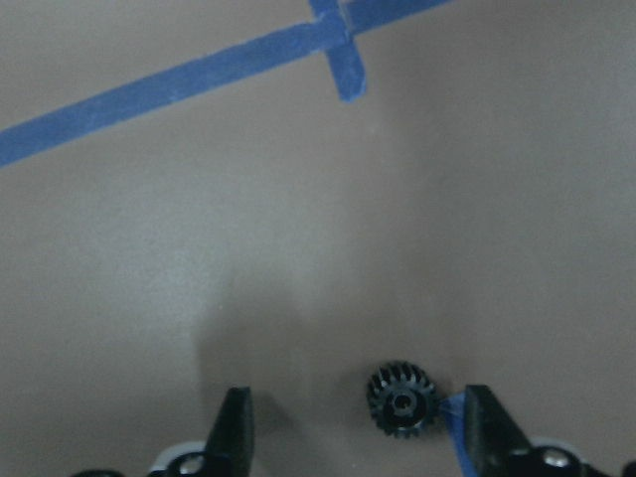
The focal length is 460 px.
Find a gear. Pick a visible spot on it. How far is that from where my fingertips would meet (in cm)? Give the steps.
Where the fingertips would meet: at (356, 405), depth ≈ 16.0 cm
Gear: at (402, 399), depth ≈ 15.0 cm
Ahead = object depth - fingertip depth = 15.0 - 16.0 = -1.0 cm
Right of the fingertips ≈ 1.4 cm
Down from the fingertips ≈ -0.5 cm
Straight-line distance = √(ahead² + right² + down²) = √((-1.0)² + 1.4² + (-0.5)²) = 1.8 cm
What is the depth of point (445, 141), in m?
0.145
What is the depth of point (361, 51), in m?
0.140
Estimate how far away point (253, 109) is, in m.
0.142
